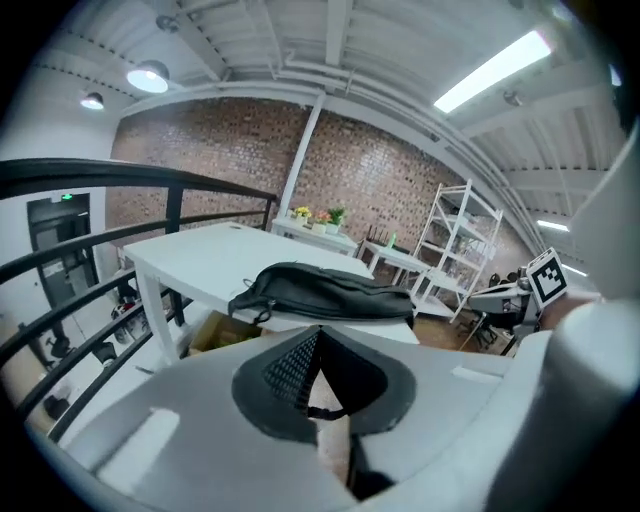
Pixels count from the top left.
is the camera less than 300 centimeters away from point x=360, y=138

yes

